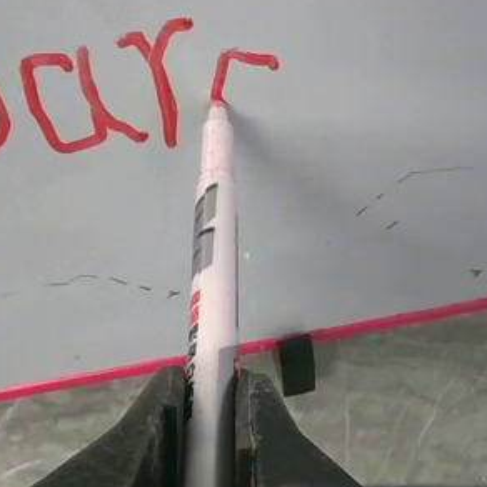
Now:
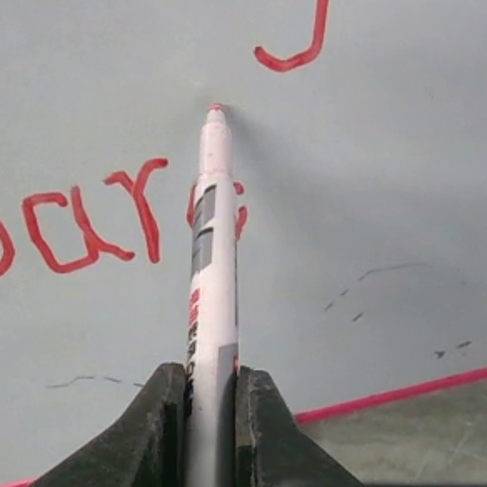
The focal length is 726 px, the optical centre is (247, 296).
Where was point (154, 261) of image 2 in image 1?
[170, 144]
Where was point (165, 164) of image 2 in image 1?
[189, 26]
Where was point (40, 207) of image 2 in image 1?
[41, 71]
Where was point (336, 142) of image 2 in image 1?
[392, 10]
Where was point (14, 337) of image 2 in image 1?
[8, 226]
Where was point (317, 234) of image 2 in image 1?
[359, 125]
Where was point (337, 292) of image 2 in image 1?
[373, 196]
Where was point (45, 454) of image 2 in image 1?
[41, 359]
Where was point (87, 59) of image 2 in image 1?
out of view
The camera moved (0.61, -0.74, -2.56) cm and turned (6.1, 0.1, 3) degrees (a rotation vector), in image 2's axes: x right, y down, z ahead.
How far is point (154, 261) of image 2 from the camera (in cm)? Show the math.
Same point in image 1: (170, 144)
Lens distortion: small
With the camera's turn undone = (170, 144) rotated by (-6.1, -0.1, -3) degrees = (164, 227)
Parallax in y = 227 - 261 = -34 px
Pixels from centre = 227 - 296 = -69 px
Depth = (focal length · move down - pixels from centre · move ahead) / parallax = (726 · (-0.74) - (-69) · (-2.56)) / (-34) = (-537.24 - 176.64) / (-34) = -713.88 / (-34) = 21.0 cm
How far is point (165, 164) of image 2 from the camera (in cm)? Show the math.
Same point in image 1: (189, 26)
Lens distortion: small
With the camera's turn undone = (189, 26) rotated by (-6.1, -0.1, -3) degrees = (178, 114)
Parallax in y = 114 - 164 = -50 px
Pixels from centre = 114 - 296 = -182 px
Depth = (focal length · move down - pixels from centre · move ahead) / parallax = (726 · (-0.74) - (-182) · (-2.56)) / (-50) = (-537.24 - 465.92) / (-50) = -1003.16 / (-50) = 20.1 cm
